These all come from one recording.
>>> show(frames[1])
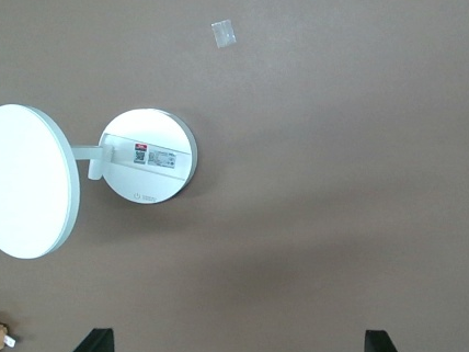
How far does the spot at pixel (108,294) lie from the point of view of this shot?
About 602 mm

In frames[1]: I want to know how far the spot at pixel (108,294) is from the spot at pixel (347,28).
About 476 mm

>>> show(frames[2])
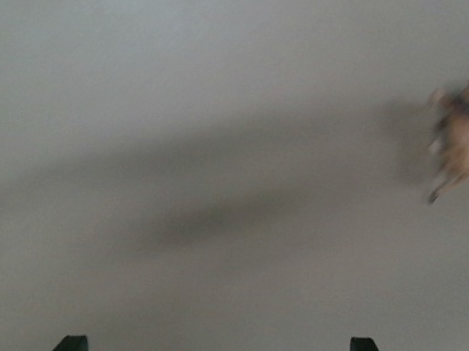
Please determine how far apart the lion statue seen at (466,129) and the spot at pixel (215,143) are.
About 229 mm

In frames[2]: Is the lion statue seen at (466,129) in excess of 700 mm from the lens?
No

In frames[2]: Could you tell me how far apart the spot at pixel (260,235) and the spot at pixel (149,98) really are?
About 169 mm

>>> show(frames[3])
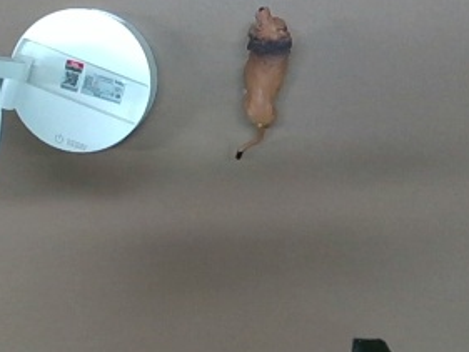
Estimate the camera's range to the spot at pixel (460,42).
About 532 mm

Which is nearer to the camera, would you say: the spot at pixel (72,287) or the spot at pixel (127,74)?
The spot at pixel (127,74)

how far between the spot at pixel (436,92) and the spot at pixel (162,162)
About 239 mm

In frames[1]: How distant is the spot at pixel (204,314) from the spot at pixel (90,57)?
About 372 mm

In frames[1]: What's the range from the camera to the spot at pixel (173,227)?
About 578 mm

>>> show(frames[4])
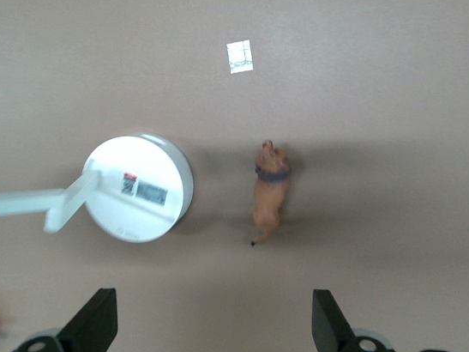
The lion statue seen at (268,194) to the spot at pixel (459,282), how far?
About 237 mm

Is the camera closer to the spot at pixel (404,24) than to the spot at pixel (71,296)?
Yes

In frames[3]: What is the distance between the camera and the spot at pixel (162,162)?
About 562 mm

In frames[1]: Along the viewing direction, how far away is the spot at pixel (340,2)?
About 513 mm

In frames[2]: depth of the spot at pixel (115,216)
About 422 mm

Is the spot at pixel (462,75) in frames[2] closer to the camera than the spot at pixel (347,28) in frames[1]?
Yes

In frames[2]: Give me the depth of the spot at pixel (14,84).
About 385 mm

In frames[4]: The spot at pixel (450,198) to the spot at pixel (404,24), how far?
About 180 mm

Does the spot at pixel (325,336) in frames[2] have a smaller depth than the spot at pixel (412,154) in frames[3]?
Yes

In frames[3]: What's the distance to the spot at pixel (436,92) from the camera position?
About 543 mm

